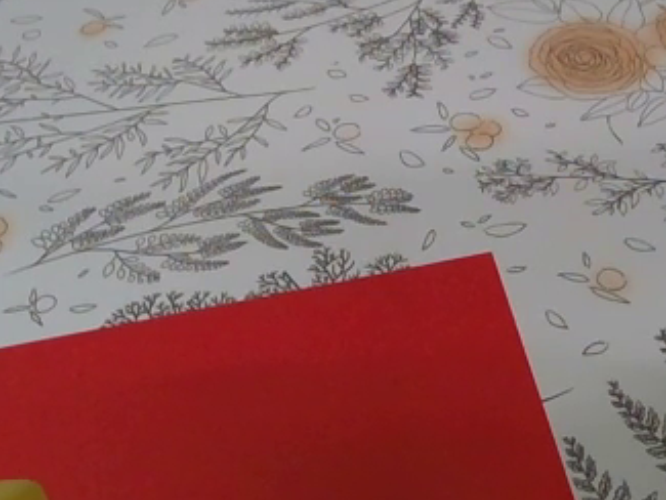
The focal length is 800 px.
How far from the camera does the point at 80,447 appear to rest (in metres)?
0.194

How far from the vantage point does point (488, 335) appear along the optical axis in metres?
0.196

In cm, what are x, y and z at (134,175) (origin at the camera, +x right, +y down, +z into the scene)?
(-5.9, -2.3, 25.0)

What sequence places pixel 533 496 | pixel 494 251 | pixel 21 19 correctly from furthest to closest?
pixel 21 19 → pixel 494 251 → pixel 533 496

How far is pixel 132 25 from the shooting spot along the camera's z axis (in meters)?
0.302

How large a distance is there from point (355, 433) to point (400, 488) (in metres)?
0.017

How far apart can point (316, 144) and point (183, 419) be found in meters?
0.095

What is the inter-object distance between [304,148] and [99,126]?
0.228ft

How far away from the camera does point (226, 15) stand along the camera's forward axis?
29.9 cm

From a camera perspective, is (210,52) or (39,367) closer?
(39,367)

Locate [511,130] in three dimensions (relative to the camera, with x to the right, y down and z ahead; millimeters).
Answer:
(55, -37, 241)

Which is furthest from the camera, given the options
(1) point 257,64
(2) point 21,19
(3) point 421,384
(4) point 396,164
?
(2) point 21,19

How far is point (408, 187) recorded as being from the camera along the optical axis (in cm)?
23.2

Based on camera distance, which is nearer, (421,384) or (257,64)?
(421,384)

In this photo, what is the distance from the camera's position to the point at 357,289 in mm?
211

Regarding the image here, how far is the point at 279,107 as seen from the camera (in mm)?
262

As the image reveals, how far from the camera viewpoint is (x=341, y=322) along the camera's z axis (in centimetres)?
20.5

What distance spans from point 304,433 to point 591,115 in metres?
0.132

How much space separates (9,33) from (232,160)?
0.120 m

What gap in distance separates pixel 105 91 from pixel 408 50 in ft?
0.340

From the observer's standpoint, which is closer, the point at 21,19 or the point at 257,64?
the point at 257,64

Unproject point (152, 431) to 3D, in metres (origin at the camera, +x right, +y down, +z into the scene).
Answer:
(-0.041, 0.042, 0.194)

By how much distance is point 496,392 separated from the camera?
0.186m
